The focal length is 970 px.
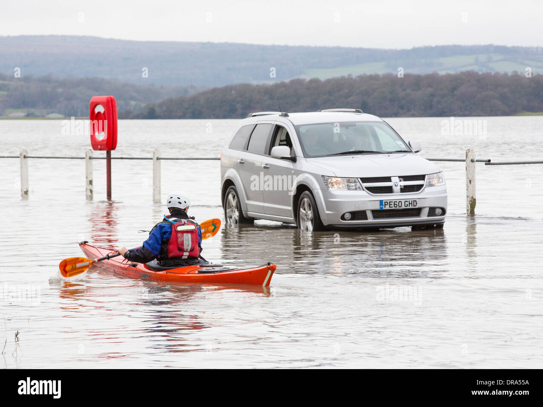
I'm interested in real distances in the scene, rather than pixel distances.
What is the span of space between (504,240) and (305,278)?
4481mm

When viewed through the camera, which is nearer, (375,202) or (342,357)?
(342,357)

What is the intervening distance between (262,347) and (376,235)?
7.97 m

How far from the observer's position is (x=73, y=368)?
20.2 feet

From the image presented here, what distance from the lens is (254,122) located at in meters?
16.6

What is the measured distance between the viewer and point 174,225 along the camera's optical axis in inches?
385

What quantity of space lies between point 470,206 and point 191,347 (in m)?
11.8

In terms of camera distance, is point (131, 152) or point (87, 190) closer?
point (87, 190)

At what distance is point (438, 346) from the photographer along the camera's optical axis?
6.71 meters

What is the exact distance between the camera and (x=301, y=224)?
14983 mm

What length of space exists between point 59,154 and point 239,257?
2283 inches

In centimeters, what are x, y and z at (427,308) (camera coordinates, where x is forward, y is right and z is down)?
(822, 133, 89)

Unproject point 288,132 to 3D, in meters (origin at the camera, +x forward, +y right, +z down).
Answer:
(15.44, 0.27, -1.14)

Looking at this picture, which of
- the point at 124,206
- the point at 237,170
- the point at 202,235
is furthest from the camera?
the point at 124,206

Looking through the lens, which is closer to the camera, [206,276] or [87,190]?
[206,276]

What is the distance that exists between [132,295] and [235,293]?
100 cm

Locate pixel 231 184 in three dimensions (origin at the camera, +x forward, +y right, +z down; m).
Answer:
(16.88, -0.69, -0.32)

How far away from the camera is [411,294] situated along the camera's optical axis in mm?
8982

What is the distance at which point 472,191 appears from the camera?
17.7 m

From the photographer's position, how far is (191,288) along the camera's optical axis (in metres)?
9.60

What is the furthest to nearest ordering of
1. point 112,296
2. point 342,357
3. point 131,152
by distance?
point 131,152 → point 112,296 → point 342,357

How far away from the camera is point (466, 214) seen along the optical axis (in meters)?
18.0
